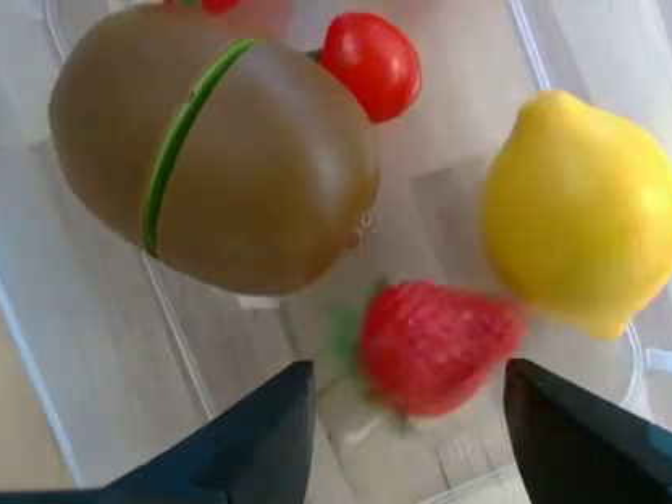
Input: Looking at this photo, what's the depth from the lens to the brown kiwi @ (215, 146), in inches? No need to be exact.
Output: 4
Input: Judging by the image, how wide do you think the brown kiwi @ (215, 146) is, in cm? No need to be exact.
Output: 6
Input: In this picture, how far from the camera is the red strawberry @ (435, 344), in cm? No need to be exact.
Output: 13
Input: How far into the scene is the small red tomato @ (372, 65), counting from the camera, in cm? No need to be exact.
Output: 12
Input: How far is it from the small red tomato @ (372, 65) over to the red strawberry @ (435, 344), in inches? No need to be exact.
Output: 3
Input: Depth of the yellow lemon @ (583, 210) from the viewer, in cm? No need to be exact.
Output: 11
